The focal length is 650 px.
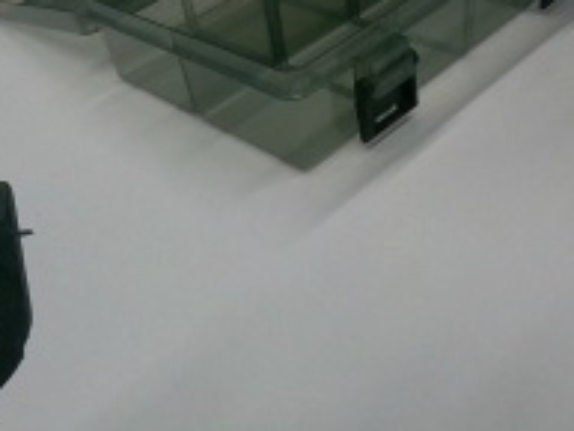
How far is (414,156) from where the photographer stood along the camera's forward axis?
0.23 meters

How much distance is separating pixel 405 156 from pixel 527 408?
106 mm

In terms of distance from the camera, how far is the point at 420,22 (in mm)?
237

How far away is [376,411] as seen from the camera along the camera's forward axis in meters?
0.16

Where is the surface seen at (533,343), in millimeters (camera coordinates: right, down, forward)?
(64, 33, 167)

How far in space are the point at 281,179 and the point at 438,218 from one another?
59 millimetres

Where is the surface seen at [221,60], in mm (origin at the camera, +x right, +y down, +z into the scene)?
(-23, -54, 227)

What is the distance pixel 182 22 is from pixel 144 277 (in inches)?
6.28

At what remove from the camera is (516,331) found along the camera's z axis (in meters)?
0.17

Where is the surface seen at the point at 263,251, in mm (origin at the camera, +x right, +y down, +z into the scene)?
(-8, 12, 208)

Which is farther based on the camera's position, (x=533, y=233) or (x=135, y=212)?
(x=135, y=212)

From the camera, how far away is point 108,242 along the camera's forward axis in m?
0.22

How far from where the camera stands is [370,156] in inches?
9.34

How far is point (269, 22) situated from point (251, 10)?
0.01 m

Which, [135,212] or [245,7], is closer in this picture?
[135,212]

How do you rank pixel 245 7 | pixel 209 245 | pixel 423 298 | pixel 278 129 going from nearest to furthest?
pixel 423 298, pixel 209 245, pixel 278 129, pixel 245 7

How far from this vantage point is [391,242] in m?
0.20

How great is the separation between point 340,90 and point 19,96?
174mm

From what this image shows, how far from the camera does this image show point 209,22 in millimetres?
252

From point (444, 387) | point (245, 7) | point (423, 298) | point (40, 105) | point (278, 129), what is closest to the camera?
point (444, 387)

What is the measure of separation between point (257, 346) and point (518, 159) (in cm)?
11.3

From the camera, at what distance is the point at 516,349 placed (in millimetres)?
167

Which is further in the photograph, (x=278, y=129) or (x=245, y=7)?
(x=245, y=7)
